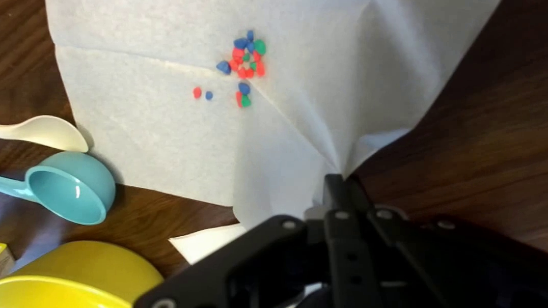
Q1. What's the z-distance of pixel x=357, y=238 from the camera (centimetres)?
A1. 10.9

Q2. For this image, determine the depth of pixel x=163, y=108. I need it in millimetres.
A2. 259

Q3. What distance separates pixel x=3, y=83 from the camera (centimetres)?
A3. 26.3

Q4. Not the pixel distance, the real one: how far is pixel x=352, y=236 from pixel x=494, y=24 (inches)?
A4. 6.5

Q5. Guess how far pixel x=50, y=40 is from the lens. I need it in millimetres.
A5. 239

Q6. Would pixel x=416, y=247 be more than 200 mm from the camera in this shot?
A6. no

